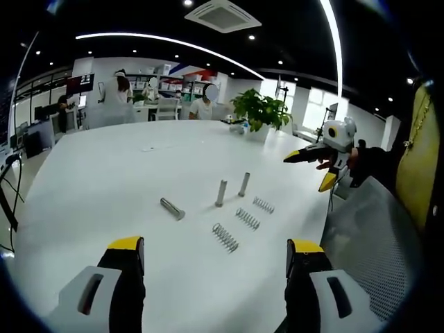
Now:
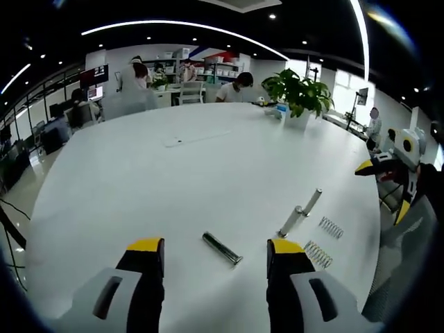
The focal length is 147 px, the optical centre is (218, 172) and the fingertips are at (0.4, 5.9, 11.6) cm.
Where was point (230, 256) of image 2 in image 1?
[177, 211]
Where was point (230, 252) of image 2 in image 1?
[177, 209]
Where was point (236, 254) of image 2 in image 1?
[181, 210]
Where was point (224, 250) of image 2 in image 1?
[174, 208]
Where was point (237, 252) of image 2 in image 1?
[183, 211]
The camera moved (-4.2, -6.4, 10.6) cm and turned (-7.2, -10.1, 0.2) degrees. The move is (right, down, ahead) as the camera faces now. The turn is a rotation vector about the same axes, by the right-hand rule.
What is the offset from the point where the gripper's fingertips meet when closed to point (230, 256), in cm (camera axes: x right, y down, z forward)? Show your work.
In image 1: (177, 211)
Lens distortion: too large to triangulate
Depth: about 15.4 cm
Right of the camera: about 1.4 cm
Down from the camera: about 9.9 cm
From the fingertips = (right, down, depth) - fingertips = (1.4, 9.9, 15.4) - (0.4, 5.9, 11.6) = (1.0, 4.0, 3.8) cm
Between the fingers? no
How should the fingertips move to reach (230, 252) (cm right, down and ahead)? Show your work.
In image 1: (177, 209)
Lens distortion: too large to triangulate
Depth: about 15.7 cm
Right of the camera: about 1.4 cm
Down from the camera: about 9.6 cm
From the fingertips = (right, down, depth) - fingertips = (1.4, 9.6, 15.7) - (0.4, 5.9, 11.6) = (1.0, 3.7, 4.1) cm
Between the fingers? no
